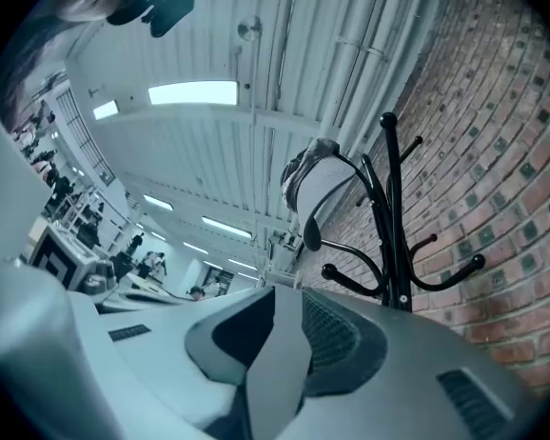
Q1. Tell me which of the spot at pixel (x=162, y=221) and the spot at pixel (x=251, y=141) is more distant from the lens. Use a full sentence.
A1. Checking the spot at pixel (x=162, y=221) against the spot at pixel (x=251, y=141), the farther from the camera turns out to be the spot at pixel (x=162, y=221).

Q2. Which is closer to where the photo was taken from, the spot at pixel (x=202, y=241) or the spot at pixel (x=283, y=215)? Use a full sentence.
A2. Looking at the spot at pixel (x=202, y=241) and the spot at pixel (x=283, y=215), the camera sits closer to the spot at pixel (x=283, y=215).

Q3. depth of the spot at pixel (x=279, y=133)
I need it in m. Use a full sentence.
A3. Measured from the camera, the spot at pixel (x=279, y=133) is 1.53 m away.

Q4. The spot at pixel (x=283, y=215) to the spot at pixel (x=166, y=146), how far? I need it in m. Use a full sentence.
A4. The vector from the spot at pixel (x=283, y=215) to the spot at pixel (x=166, y=146) has a length of 2.57 m.

